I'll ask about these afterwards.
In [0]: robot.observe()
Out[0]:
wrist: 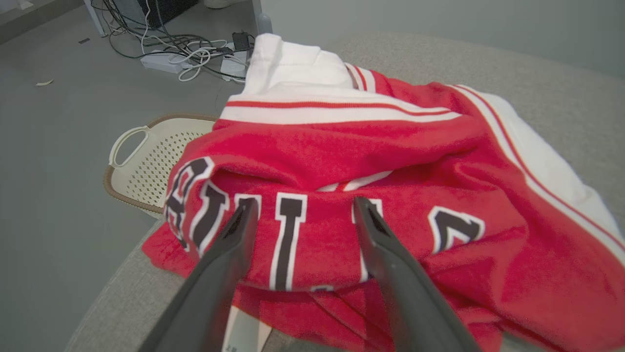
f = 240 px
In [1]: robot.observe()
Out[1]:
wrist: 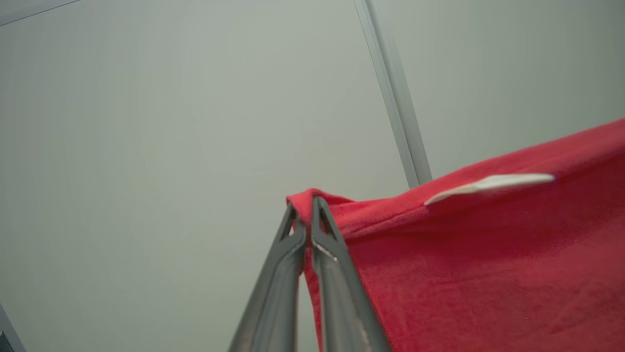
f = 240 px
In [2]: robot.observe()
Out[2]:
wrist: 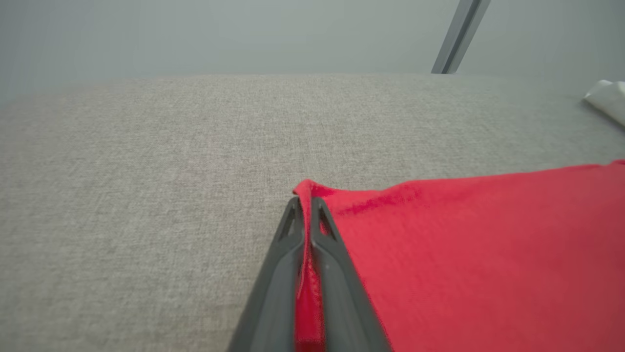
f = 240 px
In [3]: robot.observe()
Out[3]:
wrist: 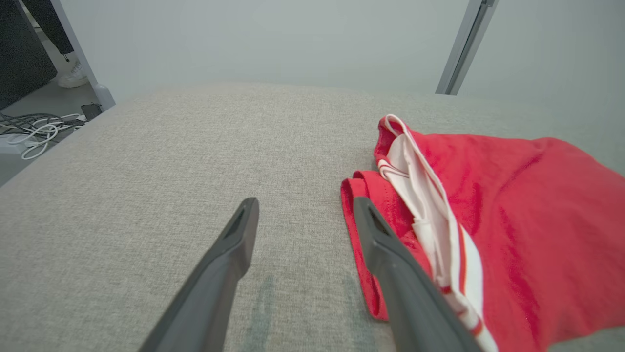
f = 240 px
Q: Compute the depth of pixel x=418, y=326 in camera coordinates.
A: Around 0.057 m
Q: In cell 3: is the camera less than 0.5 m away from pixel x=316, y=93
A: Yes
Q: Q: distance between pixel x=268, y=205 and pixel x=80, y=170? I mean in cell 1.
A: Around 0.385 m
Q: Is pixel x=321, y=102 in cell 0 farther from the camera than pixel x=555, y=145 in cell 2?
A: No
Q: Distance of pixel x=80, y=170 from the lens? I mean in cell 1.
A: Around 0.462 m
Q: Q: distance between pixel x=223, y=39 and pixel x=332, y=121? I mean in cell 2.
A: Around 0.375 m
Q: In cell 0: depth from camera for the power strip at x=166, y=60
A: Around 0.958 m
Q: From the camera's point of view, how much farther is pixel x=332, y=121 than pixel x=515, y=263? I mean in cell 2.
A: Around 0.073 m
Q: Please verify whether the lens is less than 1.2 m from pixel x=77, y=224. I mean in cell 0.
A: Yes
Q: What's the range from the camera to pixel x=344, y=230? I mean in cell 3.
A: Around 0.166 m
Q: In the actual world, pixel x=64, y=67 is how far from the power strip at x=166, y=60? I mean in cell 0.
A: Around 0.499 m
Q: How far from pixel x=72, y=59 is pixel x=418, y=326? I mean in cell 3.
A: Around 1.897 m
